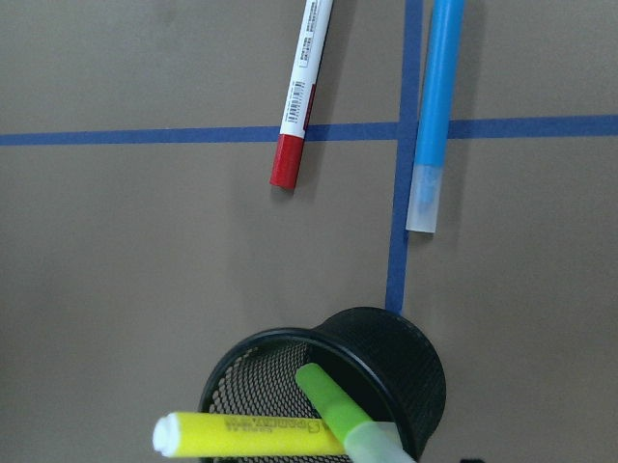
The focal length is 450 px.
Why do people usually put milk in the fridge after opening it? Keeping it cold slows the growth of bacteria, so the milk stays fresh for longer.
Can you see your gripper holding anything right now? No, I can't see my gripper holding anything in this view.
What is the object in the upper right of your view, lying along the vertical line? A blue pen or marker
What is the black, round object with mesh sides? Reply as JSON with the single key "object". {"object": "mesh pen holder"}
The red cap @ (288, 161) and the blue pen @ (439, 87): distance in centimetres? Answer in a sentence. The distance from the red cap @ (288, 161) to the blue pen @ (439, 87) is 9.4 cm.
